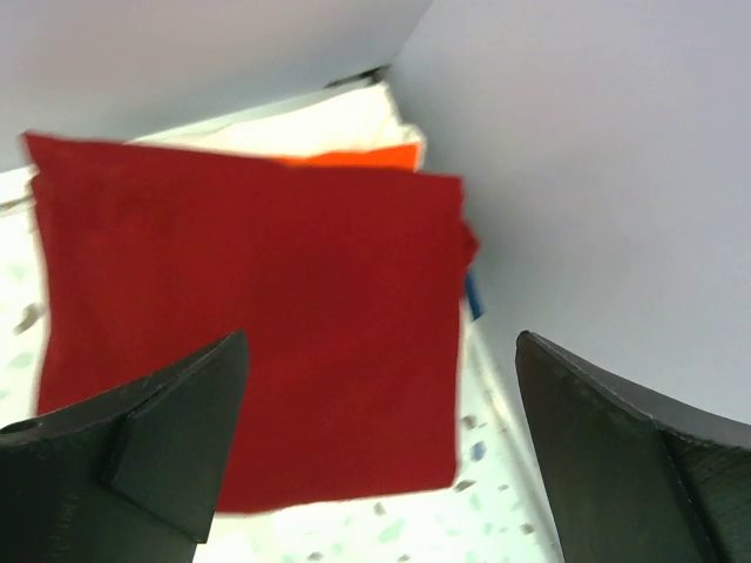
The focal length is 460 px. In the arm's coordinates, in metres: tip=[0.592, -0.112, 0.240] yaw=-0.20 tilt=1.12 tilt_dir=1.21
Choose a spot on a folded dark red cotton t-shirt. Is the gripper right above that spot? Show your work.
Folded dark red cotton t-shirt: at (299, 340)
Where the gripper would land: (305, 365)
Gap right in the picture: about -0.004 m
Gap up in the picture: about 0.015 m
Picture right, in the arm's axes = (cos(yaw), sin(yaw)) = (cos(-0.20), sin(-0.20)) = (0.980, -0.199)
Picture up, in the arm's axes = (-sin(yaw), cos(yaw)) = (0.199, 0.980)
Move = gap right * picture right + gap up * picture up = -0.004 * (0.980, -0.199) + 0.015 * (0.199, 0.980) = (-0.001, 0.015) m
Goal = tip + move = (0.592, -0.112) + (-0.001, 0.015) = (0.591, -0.097) m
Distance to move = sqrt((-0.001)^2 + 0.015^2) = 0.015 m
Lined up (within 0.02 m)? 0.015 < 0.02, so yes
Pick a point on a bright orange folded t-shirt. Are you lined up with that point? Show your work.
Bright orange folded t-shirt: at (352, 155)
Where the gripper would land: (305, 365)
Gap right in the picture: about 0.024 m
Gap up in the picture: about 0.143 m
Picture right, in the arm's axes = (cos(yaw), sin(yaw)) = (cos(-0.20), sin(-0.20)) = (0.980, -0.199)
Picture up, in the arm's axes = (-sin(yaw), cos(yaw)) = (0.199, 0.980)
Move = gap right * picture right + gap up * picture up = 0.024 * (0.980, -0.199) + 0.143 * (0.199, 0.980) = (0.052, 0.135) m
Goal = tip + move = (0.592, -0.112) + (0.052, 0.135) = (0.644, 0.023) m
Distance to move = sqrt(0.052^2 + 0.135^2) = 0.145 m
Lined up (within 0.02 m)? 0.145 >= 0.02, so no
